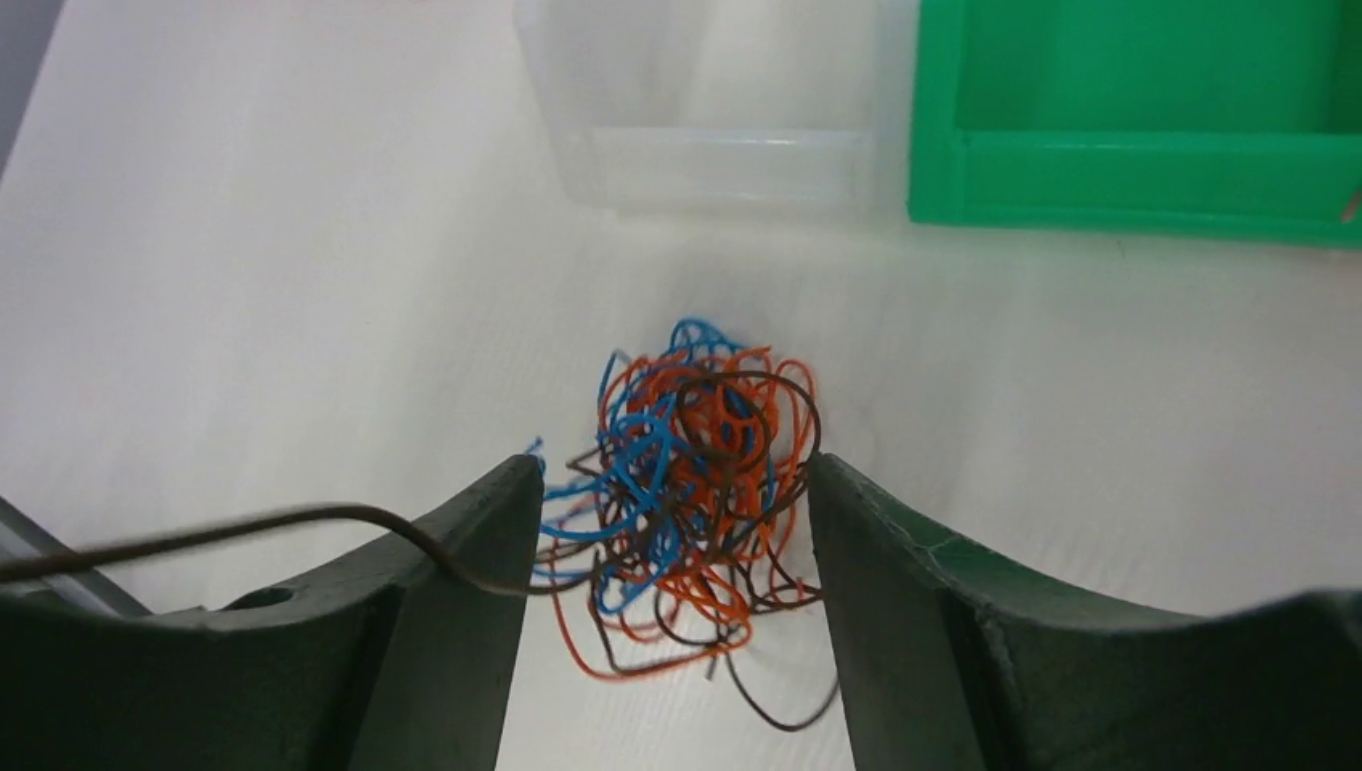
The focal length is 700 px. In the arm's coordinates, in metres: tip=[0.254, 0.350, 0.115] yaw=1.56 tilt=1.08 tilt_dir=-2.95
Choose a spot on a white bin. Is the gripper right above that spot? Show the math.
White bin: at (725, 103)
Going straight down, the gripper lands at: (772, 476)
Gap right in the image ≈ -0.016 m
Gap up in the image ≈ 0.144 m
Image right, in the arm's axes = (cos(yaw), sin(yaw)) = (cos(1.56), sin(1.56)) = (0.011, 1.000)
Image up, in the arm's axes = (-sin(yaw), cos(yaw)) = (-1.000, 0.011)
Move = gap right · image right + gap up · image up = -0.016 · (0.011, 1.000) + 0.144 · (-1.000, 0.011) = (-0.144, -0.014) m
New position = tip + move = (0.254, 0.350) + (-0.144, -0.014) = (0.110, 0.336) m
Distance to move = √((-0.144)² + (-0.014)²) = 0.145 m
Lined up (within 0.02 m)? 0.145 ≥ 0.02, so no
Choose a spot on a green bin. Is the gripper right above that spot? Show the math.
Green bin: at (1147, 116)
Going straight down, the gripper lands at: (772, 476)
Gap right in the image ≈ 0.122 m
Gap up in the image ≈ 0.110 m
Image right, in the arm's axes = (cos(yaw), sin(yaw)) = (cos(1.56), sin(1.56)) = (0.011, 1.000)
Image up, in the arm's axes = (-sin(yaw), cos(yaw)) = (-1.000, 0.011)
Move = gap right · image right + gap up · image up = 0.122 · (0.011, 1.000) + 0.110 · (-1.000, 0.011) = (-0.109, 0.123) m
New position = tip + move = (0.254, 0.350) + (-0.109, 0.123) = (0.145, 0.473) m
Distance to move = √((-0.109)² + 0.123²) = 0.164 m
Lined up (within 0.02 m)? 0.164 ≥ 0.02, so no
